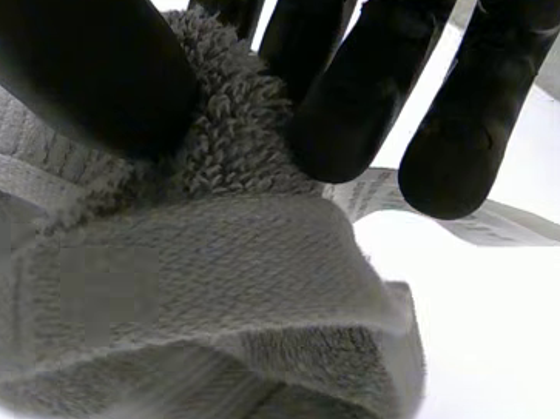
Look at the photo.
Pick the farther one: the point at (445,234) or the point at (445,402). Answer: The point at (445,234) is further.
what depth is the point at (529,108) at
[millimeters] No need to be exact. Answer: Maybe 632 millimetres.
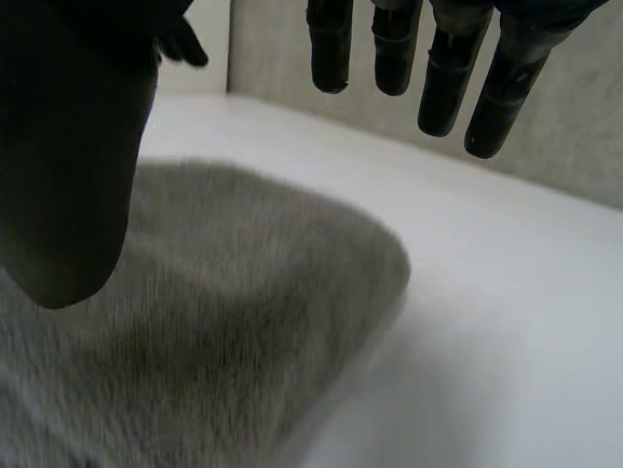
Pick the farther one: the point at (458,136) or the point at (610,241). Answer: The point at (458,136) is further.
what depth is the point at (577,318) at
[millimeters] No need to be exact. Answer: Maybe 298 millimetres.
